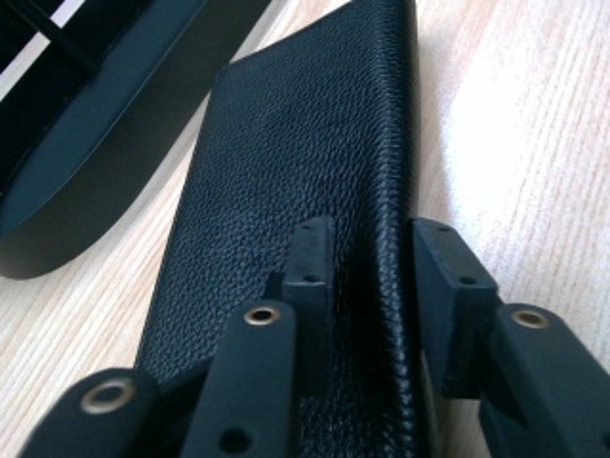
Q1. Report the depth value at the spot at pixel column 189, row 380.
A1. about 2.6 in

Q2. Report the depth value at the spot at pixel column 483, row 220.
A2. about 4.6 in

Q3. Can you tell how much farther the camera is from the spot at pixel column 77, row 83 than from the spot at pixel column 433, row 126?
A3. about 6.7 in

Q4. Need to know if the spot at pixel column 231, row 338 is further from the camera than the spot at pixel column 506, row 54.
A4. no

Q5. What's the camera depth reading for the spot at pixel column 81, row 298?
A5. about 7.7 in

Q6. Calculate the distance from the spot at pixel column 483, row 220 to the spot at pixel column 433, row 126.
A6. about 1.7 in

